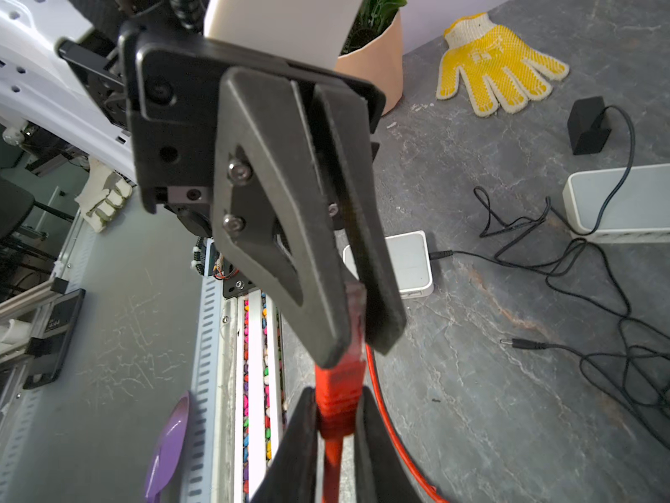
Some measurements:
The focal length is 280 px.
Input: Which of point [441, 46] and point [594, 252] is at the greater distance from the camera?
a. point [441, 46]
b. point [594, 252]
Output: a
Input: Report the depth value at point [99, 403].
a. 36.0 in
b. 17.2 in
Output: b
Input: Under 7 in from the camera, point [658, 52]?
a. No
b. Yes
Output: a
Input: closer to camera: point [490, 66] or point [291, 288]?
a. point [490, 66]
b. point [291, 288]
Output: b
